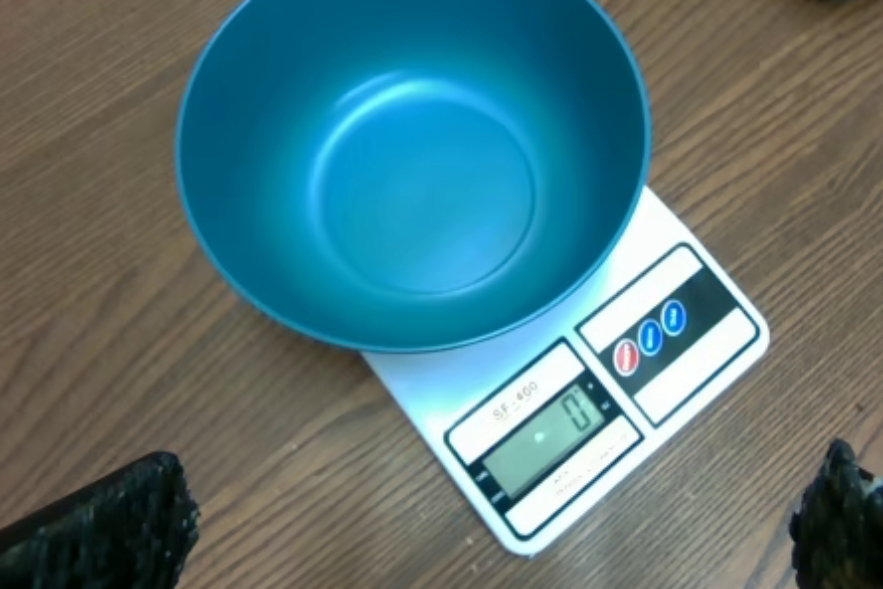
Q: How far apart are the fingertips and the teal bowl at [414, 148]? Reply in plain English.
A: 22.3 cm from the fingertips.
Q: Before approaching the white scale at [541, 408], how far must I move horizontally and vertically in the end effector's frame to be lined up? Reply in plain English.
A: The in-plane displacement from the gripper axis to the white scale at [541, 408] amounts to 1.5 cm to the right and 10.5 cm down.
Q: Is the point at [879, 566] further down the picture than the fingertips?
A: Yes.
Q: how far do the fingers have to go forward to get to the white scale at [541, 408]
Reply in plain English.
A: 14.9 cm more.
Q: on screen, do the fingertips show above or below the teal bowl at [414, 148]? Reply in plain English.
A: The fingertips appear below the teal bowl at [414, 148] in the picture.
